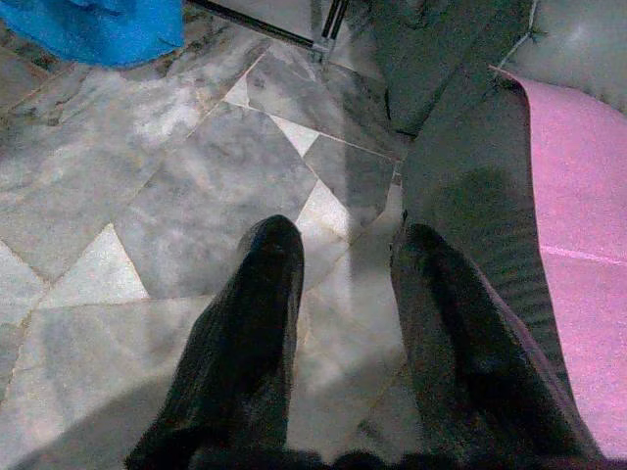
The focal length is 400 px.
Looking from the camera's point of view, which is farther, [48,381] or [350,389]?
[350,389]

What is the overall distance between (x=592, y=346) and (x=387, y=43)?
0.939 metres

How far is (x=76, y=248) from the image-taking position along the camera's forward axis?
707 millimetres

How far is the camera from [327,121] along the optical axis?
1.036 meters

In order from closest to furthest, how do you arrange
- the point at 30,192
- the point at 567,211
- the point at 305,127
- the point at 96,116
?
the point at 567,211, the point at 30,192, the point at 96,116, the point at 305,127

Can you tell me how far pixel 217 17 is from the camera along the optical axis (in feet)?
3.624

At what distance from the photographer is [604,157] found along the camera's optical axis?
1.752 ft

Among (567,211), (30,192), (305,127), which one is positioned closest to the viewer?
(567,211)

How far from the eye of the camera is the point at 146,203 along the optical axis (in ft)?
2.574

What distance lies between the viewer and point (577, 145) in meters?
0.524

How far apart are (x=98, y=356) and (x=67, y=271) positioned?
162 mm

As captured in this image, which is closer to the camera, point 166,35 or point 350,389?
point 350,389

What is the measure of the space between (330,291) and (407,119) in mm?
483

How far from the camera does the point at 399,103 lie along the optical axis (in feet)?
3.340

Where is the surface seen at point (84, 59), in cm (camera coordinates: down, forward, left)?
(-35.2, 79.7, 46.0)

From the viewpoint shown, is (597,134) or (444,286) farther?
(597,134)

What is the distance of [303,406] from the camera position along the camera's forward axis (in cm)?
70.4

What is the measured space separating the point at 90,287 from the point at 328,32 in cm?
86.1

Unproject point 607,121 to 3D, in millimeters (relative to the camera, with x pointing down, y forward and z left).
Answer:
(-161, 570, -432)

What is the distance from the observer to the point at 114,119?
2.795ft

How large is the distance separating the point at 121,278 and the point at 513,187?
2.137ft

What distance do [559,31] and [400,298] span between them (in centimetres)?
62.2

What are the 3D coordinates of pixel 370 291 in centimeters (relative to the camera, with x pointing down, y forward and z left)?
(12.7, 84.7, -12.7)
